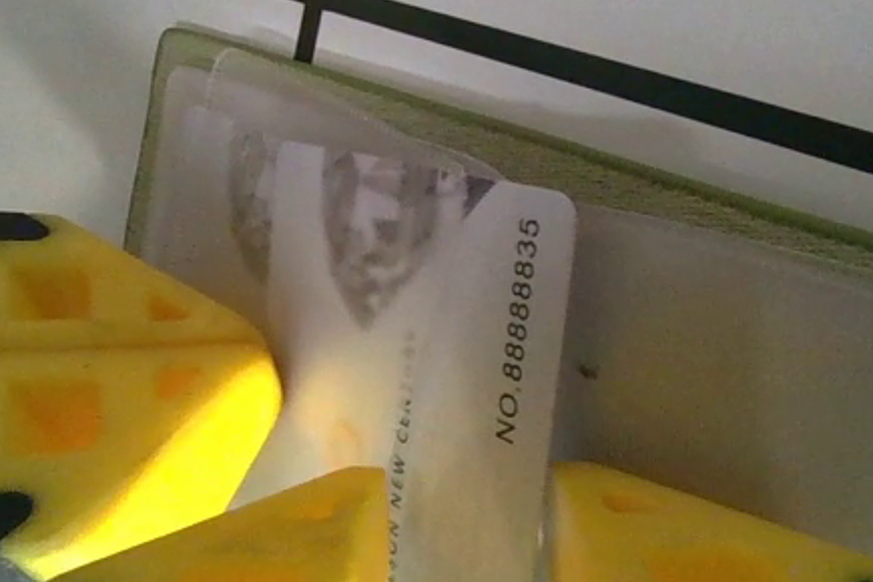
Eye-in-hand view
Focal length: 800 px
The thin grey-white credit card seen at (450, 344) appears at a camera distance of four inches.
